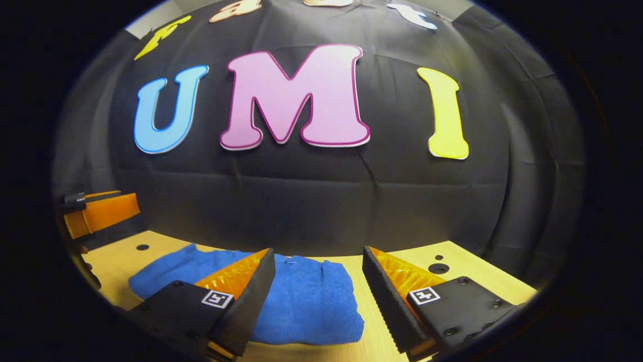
What depth would a depth sensor at the camera report for point (416, 113) in millimetres?
roughly 383 millimetres
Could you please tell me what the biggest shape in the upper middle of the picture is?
It is a large pink letter M.
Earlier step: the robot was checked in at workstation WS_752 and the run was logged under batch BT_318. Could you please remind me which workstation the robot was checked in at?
The robot was checked in at workstation WS_752.
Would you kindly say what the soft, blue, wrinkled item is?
It is a piece of blue cloth.
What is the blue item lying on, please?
On the light wooden table
distance from camera to point (261, 160) in millimetres?
roughly 381 millimetres
Let me know the depth of the blue garment at pixel (303, 301). Use millimetres.
roughly 235 millimetres
What depth does the camera see point (327, 305) at in millimetres?
roughly 222 millimetres
